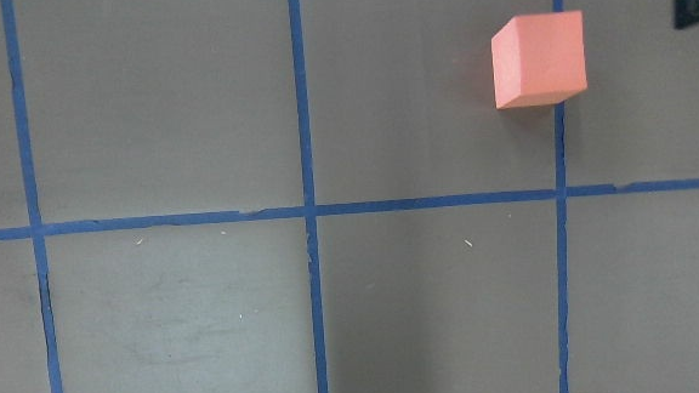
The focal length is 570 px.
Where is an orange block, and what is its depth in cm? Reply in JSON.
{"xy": [538, 49], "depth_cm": 46.6}
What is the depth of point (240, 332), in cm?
52.9
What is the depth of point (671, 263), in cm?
56.6
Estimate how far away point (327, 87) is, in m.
0.51
